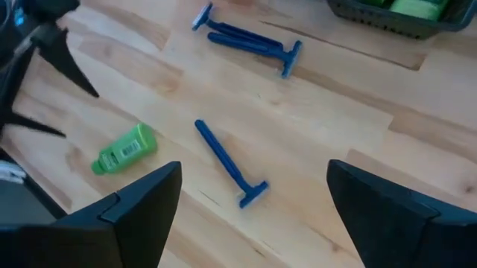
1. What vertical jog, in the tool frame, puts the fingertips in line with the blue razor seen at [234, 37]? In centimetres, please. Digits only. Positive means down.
-6.2
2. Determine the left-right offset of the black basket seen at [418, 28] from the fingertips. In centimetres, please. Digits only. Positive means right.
13.9
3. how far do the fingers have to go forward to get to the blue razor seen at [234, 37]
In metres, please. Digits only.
0.214
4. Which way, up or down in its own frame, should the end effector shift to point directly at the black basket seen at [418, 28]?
up
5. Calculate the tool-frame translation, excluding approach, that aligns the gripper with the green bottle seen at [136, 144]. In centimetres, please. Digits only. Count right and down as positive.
[-13.5, 6.3]
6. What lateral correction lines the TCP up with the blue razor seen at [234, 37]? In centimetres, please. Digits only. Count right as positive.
-1.4
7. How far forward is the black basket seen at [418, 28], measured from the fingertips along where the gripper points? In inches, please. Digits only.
4.8
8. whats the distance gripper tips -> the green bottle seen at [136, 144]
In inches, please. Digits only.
9.2
